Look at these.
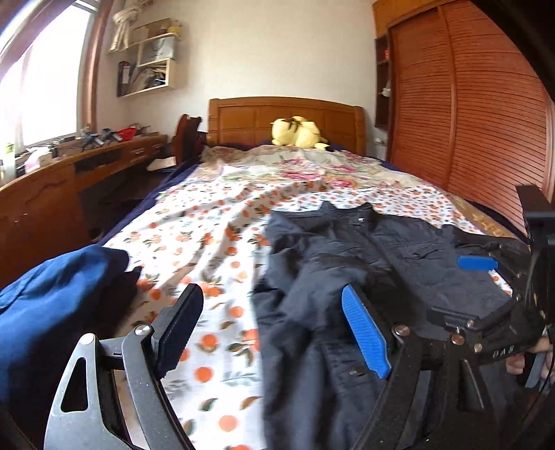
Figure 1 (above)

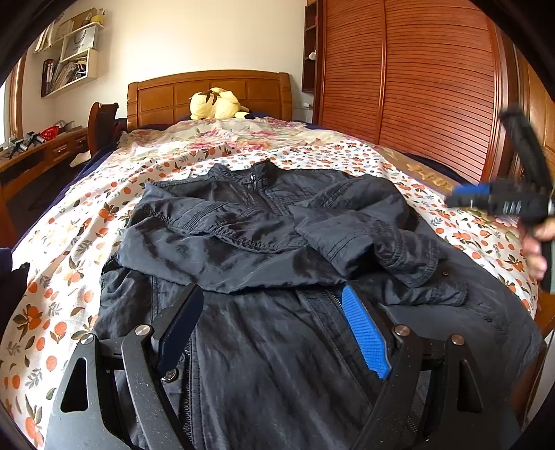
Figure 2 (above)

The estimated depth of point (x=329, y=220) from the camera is 228 mm.
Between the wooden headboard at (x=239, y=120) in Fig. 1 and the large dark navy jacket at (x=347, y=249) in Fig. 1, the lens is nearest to the large dark navy jacket.
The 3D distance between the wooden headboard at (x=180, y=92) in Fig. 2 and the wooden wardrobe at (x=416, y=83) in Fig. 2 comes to 1560 mm.
